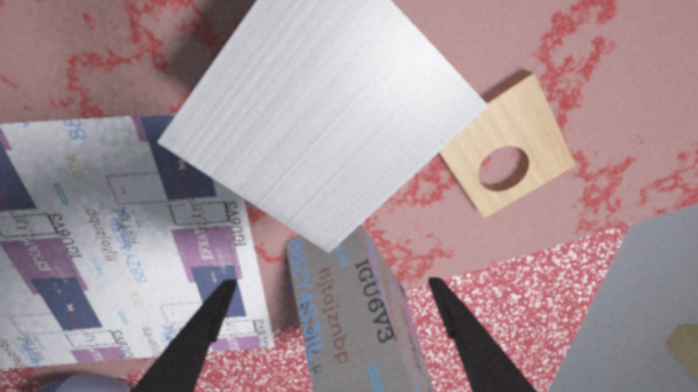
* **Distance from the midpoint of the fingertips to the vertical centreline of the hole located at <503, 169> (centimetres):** 11.1
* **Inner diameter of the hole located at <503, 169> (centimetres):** 3.2
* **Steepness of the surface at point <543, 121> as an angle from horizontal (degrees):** 0
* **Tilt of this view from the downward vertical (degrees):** 32
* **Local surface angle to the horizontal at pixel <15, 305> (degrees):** 0
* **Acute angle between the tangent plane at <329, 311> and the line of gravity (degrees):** 25
